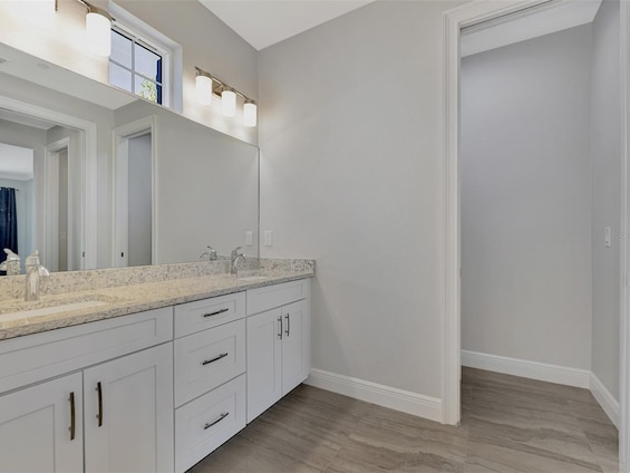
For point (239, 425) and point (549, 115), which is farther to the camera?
point (549, 115)

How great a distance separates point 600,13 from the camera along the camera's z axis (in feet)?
7.40

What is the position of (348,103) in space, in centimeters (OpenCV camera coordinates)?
(24, -98, 230)

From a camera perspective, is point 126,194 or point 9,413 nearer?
point 9,413

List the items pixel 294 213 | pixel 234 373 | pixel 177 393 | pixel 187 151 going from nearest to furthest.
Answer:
pixel 177 393 < pixel 234 373 < pixel 187 151 < pixel 294 213

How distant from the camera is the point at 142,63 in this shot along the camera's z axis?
6.28 ft

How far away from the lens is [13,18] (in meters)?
1.30

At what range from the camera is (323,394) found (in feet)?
7.58

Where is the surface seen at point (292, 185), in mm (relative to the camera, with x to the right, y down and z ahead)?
(-189, -412, 2531)

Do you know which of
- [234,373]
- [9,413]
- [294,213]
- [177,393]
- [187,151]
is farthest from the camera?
[294,213]

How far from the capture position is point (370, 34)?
222 cm

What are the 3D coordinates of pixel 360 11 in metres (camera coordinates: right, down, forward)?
(0.32, -1.61, 2.25)

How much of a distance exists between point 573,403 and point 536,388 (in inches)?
9.4

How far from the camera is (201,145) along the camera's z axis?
2.22 m

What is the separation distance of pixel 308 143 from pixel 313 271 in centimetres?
101

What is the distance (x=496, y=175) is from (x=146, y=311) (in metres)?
2.85

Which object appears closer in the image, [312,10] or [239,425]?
[239,425]

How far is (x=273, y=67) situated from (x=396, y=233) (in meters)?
1.75

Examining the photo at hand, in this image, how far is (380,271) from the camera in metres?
2.19

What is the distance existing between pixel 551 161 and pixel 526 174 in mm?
180

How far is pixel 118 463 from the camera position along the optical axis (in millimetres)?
1115

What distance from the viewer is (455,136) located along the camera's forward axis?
195 cm

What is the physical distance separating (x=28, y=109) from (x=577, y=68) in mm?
3544
